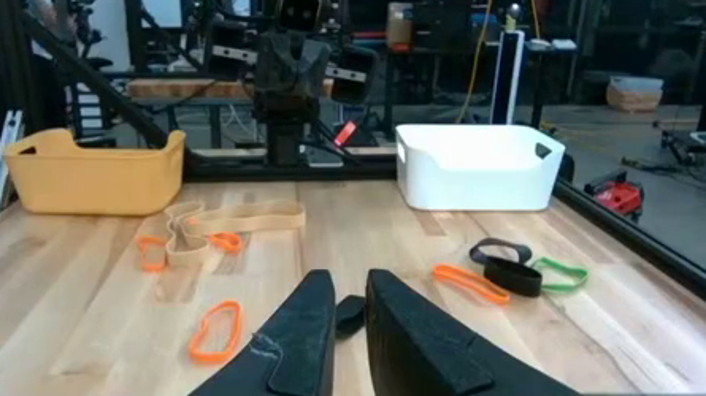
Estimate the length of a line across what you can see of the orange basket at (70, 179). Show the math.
Real span ≈ 19.7 cm
Edges: (9, 170), (181, 174)
Apparent span = √((181 - 9)² + (174 - 170)²) = 172 px
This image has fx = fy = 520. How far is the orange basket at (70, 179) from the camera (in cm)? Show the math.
Distance = focal length × real span / apparent span = 520 × 19.7 / 172 = 59.6 cm
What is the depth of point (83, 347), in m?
0.387
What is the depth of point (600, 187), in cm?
204.6
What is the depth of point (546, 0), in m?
4.388
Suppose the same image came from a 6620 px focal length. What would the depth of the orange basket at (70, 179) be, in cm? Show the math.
Distance = focal length × real span / apparent span = 6620 × 19.7 / 172 = 758.2 cm
